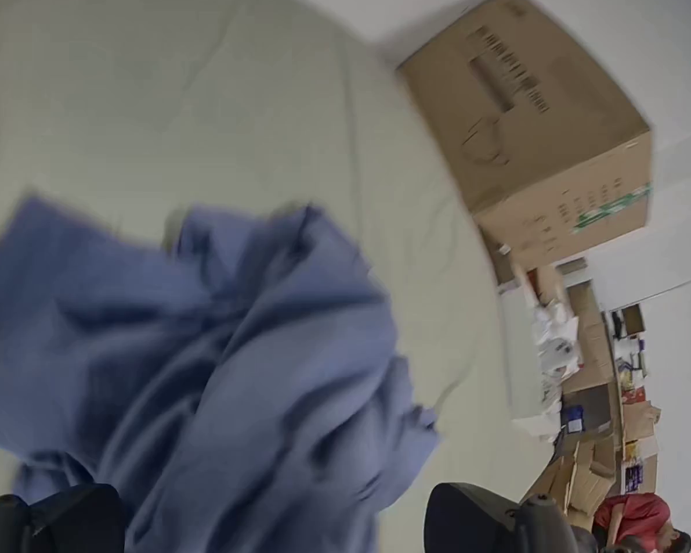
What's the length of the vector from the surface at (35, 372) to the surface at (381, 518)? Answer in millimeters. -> Approximately 290mm
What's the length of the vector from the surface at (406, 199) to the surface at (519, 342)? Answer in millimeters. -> Approximately 388mm
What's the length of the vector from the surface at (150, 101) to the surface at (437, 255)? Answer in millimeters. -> Approximately 418mm
